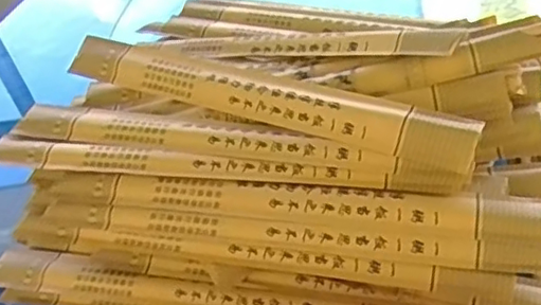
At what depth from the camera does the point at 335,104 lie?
0.339 meters

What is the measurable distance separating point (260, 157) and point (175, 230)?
0.059 m

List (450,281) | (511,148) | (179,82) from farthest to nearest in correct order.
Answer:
(179,82) → (511,148) → (450,281)

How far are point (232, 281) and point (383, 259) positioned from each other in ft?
0.261

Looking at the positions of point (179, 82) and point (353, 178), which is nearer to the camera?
point (353, 178)

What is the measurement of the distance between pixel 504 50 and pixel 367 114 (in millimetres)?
85

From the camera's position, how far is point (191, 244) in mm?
335

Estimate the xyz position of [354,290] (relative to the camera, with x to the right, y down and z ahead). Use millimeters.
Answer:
(43, 71, 324)

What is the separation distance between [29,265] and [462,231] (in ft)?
0.826

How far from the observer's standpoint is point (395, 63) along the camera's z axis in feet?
1.165

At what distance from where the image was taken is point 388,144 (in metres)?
0.324

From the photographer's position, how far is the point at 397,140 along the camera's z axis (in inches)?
12.63

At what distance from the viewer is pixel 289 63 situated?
393 mm

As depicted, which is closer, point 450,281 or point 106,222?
point 450,281

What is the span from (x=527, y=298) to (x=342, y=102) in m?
0.133

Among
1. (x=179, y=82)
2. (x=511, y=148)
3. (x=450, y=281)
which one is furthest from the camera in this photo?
(x=179, y=82)

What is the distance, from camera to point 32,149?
0.369m

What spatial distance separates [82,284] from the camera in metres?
0.371

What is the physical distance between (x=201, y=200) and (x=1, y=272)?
140 millimetres

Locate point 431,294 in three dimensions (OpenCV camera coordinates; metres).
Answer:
(0.078, 0.069, 0.304)

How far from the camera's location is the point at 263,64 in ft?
1.304

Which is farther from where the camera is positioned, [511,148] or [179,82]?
[179,82]

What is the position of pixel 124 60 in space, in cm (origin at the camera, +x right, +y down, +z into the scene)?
(-9.1, -5.7, 40.8)
